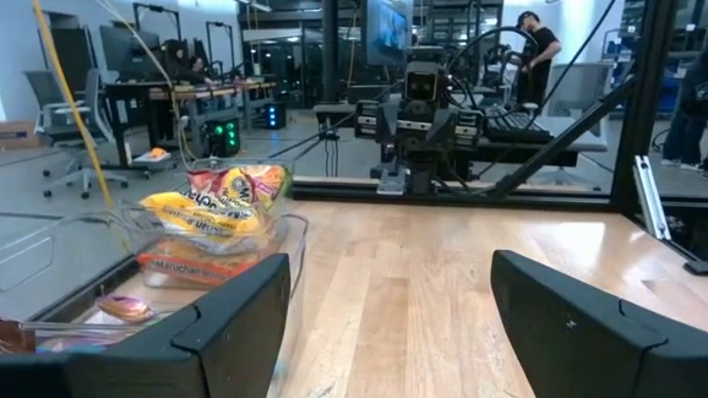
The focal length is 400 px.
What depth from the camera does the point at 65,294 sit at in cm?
42.1

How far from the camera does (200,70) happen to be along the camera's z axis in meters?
4.711

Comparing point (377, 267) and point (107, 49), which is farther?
point (107, 49)

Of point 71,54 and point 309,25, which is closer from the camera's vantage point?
point 71,54

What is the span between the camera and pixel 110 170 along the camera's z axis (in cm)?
396.4

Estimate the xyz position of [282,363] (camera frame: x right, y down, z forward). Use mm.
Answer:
(-64, 146, 352)

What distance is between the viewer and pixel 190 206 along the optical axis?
0.443 m

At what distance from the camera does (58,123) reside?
141.58 inches

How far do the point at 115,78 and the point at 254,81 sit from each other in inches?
65.93

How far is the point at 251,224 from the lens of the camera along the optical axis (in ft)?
1.485

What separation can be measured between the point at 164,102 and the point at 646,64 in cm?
453.8

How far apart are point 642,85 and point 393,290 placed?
54.3cm

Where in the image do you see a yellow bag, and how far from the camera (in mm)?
(216,205), 459 mm

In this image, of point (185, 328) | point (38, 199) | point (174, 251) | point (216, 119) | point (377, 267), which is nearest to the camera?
point (185, 328)

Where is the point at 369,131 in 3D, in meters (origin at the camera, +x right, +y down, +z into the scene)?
(0.023, -0.103, 0.604)

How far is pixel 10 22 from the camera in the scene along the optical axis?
4.867 m

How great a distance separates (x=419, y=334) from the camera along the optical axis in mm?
389

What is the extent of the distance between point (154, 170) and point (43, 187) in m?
1.017
